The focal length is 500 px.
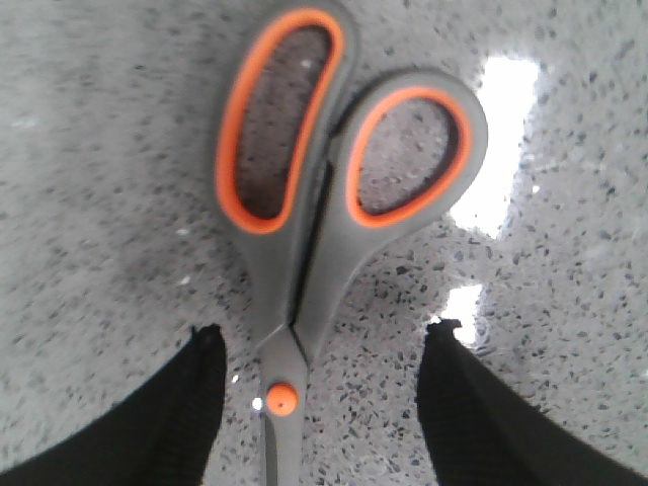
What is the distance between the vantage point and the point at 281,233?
0.149m

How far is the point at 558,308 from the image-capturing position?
6.12 inches

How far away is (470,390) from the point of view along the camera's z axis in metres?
0.087

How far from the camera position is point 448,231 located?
155 mm

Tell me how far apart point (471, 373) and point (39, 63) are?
155 mm

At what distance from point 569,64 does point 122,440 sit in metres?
0.144

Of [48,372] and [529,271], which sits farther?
[48,372]

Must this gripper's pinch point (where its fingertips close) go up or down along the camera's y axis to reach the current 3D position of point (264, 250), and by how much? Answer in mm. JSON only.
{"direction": "up", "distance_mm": 25}

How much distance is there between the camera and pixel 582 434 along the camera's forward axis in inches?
6.36

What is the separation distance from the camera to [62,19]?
0.510 feet

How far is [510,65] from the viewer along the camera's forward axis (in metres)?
0.145

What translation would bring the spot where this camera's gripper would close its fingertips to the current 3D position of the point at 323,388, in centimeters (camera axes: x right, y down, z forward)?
(0.0, 2.2, 5.1)

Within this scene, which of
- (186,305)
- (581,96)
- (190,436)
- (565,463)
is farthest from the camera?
(186,305)

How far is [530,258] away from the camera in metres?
0.154

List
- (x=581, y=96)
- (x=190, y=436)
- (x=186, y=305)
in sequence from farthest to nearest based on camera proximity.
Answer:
(x=186, y=305), (x=581, y=96), (x=190, y=436)

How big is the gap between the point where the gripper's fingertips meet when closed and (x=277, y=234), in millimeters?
46

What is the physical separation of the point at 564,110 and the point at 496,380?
0.090 meters

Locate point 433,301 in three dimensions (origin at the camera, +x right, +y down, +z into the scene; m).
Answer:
(0.035, 0.025, 0.159)

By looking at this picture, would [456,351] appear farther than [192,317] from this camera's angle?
No

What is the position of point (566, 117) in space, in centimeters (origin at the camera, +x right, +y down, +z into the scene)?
(7.0, -3.0, 14.6)

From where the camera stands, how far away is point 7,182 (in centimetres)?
16.6

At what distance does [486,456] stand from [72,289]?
14.4 cm

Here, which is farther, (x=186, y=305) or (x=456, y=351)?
(x=186, y=305)

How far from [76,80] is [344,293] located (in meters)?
0.108

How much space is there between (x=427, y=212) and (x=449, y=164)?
0.67 inches

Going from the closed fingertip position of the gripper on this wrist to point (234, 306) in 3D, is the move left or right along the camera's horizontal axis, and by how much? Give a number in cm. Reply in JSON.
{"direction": "left", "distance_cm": 3.0}

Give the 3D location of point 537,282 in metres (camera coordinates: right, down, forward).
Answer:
(0.065, 0.019, 0.155)
